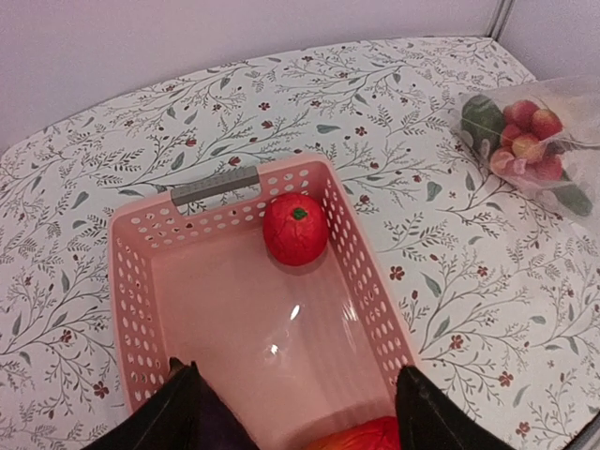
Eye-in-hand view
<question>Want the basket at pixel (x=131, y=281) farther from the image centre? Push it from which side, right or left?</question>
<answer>right</answer>
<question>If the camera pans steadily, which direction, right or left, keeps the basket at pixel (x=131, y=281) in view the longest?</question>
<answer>left</answer>
